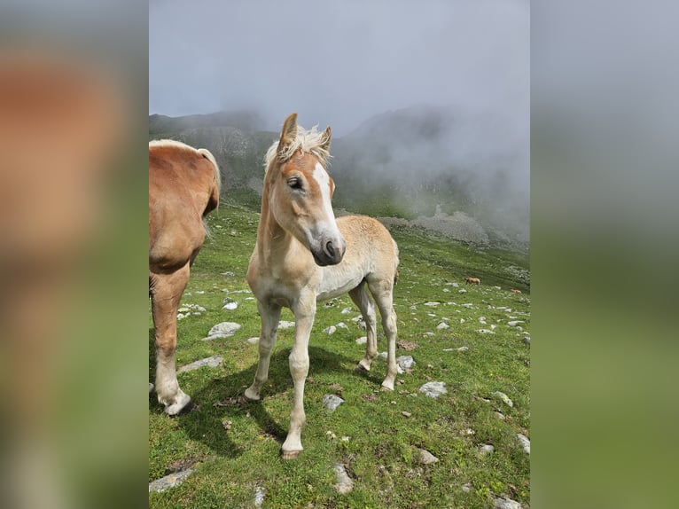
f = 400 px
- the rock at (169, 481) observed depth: 133.4 cm
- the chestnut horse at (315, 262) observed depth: 154.8 cm
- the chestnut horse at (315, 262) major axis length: 134.5 cm
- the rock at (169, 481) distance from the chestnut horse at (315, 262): 89.8 cm
